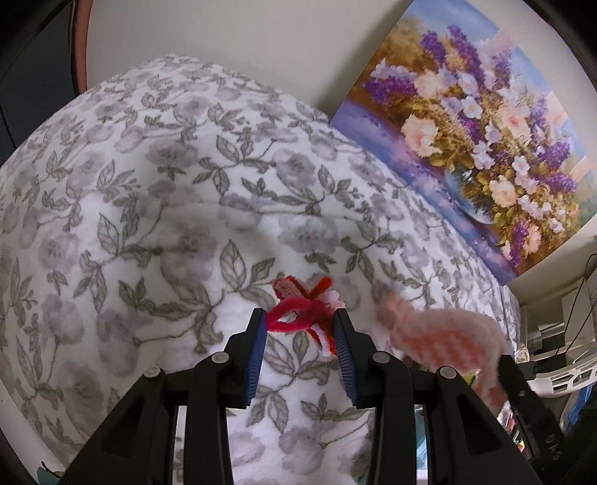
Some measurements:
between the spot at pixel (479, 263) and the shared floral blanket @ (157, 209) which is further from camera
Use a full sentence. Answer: Of the spot at pixel (479, 263) and the shared floral blanket @ (157, 209), the camera is farther from the spot at pixel (479, 263).
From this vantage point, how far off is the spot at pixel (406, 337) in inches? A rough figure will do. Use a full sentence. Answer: From the lens, the spot at pixel (406, 337) is about 8 inches away.
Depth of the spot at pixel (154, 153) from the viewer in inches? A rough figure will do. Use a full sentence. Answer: The estimated depth of the spot at pixel (154, 153) from the camera is 9 inches.
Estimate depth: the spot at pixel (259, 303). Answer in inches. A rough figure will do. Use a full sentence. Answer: The camera sees the spot at pixel (259, 303) at a depth of 8 inches.
